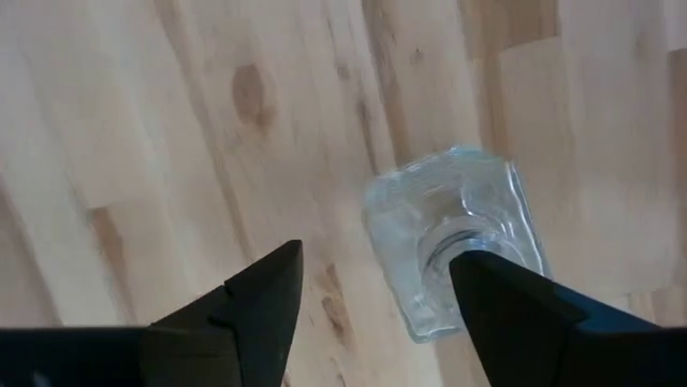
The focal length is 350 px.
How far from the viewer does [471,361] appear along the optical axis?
0.198m

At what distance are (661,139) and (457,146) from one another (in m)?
0.097

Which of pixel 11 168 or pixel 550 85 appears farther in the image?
pixel 11 168

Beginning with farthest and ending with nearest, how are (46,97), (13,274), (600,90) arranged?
(13,274)
(46,97)
(600,90)

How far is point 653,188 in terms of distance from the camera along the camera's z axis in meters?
0.172

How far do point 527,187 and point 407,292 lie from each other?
0.082 metres

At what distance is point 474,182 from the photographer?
17.3 cm

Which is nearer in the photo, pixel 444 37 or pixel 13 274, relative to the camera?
pixel 444 37

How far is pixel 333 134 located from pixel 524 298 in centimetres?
12.7

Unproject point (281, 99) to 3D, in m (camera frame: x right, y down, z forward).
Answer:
(-0.034, -0.048, 0.176)

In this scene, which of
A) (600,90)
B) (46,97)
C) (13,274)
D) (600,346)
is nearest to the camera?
(600,346)

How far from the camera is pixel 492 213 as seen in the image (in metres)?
0.175

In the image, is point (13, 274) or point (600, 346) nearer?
point (600, 346)

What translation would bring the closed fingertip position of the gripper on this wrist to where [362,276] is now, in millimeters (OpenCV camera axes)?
(-4, 27, 83)

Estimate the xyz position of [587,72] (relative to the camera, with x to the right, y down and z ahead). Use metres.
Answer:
(0.112, -0.057, 0.163)

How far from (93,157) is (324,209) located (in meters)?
0.130

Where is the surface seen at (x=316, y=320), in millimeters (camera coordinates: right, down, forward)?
(-19, 73, 200)

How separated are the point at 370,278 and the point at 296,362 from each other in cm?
7.0

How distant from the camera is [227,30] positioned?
0.171m

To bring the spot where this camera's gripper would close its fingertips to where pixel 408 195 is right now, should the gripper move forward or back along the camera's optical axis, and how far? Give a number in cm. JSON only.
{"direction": "forward", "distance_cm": 6.8}

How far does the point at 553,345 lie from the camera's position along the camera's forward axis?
0.063m

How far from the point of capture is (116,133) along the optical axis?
186mm

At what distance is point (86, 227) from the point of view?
199 millimetres

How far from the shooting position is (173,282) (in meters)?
0.202

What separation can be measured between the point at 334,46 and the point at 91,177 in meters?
0.152

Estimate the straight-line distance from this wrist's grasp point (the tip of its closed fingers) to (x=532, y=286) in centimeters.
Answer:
4.6

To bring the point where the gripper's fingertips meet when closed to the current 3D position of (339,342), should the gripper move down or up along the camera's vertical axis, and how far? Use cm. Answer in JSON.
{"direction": "down", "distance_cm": 6.8}
